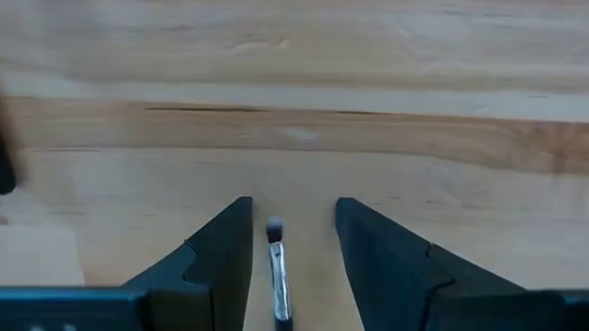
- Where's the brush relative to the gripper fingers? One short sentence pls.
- The brush is between the two dark gripper fingers.
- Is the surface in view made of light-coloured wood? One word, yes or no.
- Yes
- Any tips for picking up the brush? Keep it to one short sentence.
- Grip it gently by the handle or metal band and keep the bristles from getting bent.
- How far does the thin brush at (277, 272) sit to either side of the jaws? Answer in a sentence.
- My estimate is 8 millimeters left.
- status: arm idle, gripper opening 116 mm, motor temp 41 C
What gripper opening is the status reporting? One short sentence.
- The reported gripper opening is 116 mm.
